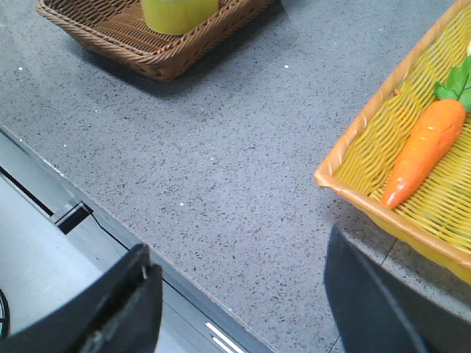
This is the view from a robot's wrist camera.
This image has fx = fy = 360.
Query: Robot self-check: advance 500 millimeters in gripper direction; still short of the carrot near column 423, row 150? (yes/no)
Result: no
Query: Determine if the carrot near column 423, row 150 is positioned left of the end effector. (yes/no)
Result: no
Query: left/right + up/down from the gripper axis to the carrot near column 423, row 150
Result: 167 millimeters right, then 30 millimeters down
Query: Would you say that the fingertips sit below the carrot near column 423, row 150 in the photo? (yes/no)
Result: yes
